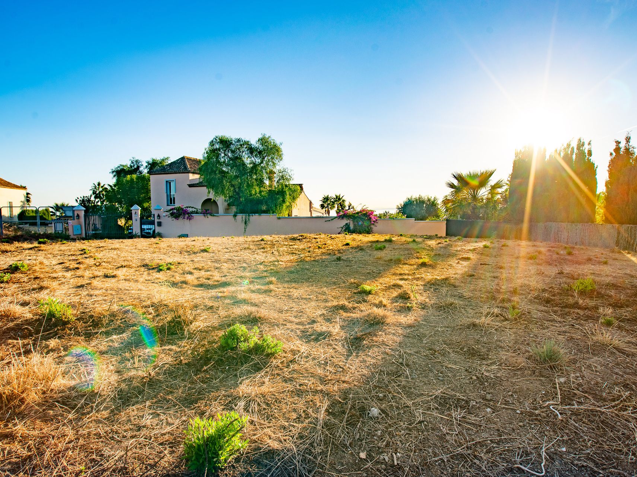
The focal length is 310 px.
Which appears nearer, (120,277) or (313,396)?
(313,396)

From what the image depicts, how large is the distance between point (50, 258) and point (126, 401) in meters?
7.34

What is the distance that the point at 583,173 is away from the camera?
1276 centimetres

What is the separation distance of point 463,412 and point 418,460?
1.78 feet

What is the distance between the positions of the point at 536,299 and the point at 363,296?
2.46 metres

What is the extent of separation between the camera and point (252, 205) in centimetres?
2545

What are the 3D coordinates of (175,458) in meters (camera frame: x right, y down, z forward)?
(-0.80, 1.25, 1.78)

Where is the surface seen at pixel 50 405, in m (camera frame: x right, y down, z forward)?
(-1.86, 1.16, 2.24)

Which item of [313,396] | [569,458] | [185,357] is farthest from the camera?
[185,357]

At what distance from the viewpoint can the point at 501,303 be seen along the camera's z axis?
4070mm

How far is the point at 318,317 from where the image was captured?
12.5 feet

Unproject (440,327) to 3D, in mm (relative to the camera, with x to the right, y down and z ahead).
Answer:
(1370, 1003, 3367)

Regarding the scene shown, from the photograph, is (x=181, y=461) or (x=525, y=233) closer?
(x=181, y=461)

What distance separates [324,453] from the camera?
178 cm

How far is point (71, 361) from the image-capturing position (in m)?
2.79

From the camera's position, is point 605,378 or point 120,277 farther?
point 120,277

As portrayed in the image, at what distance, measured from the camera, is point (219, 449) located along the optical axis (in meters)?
1.68

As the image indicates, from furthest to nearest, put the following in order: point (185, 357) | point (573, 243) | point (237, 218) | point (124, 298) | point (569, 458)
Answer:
point (237, 218), point (573, 243), point (124, 298), point (185, 357), point (569, 458)

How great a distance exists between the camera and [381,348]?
294 cm

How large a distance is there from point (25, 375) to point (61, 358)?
1.51 feet

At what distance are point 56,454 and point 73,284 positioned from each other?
4.16m

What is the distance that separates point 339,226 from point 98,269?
50.4 ft

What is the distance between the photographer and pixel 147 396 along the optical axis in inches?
91.2
